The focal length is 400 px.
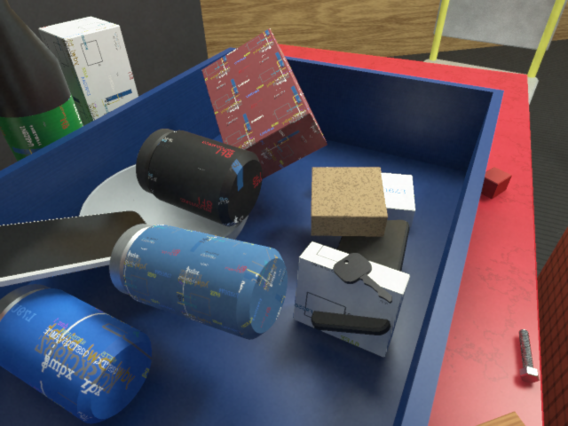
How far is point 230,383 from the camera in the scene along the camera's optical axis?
1.077 ft

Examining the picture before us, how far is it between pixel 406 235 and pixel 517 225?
0.583ft

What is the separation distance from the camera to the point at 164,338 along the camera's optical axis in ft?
1.187

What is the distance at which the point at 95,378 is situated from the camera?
0.885 ft

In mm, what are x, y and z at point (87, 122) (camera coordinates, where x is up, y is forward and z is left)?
(114, 496, 246)

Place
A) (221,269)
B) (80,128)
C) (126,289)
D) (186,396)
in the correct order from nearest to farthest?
1. (221,269)
2. (126,289)
3. (186,396)
4. (80,128)

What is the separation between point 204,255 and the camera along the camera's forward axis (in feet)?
0.876

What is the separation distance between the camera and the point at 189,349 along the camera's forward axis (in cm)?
35.3

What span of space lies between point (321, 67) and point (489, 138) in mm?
262

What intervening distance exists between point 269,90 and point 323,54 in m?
0.573

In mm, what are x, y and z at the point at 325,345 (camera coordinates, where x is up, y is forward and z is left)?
(-119, 353, -37)

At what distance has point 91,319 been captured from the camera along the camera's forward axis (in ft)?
0.990

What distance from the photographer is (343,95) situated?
1.884 feet

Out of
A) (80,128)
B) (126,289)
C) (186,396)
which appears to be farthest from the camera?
(80,128)

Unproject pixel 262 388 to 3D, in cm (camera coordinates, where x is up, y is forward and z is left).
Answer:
(-14.4, 32.5, 1.8)

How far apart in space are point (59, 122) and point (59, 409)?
0.888ft

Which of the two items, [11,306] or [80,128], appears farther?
[80,128]

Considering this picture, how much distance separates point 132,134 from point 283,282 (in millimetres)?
308

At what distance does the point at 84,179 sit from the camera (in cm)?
44.1

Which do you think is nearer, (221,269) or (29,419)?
(221,269)

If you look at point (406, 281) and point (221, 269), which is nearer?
point (221, 269)

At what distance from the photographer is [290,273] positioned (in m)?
0.419

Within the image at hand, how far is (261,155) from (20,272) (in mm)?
247
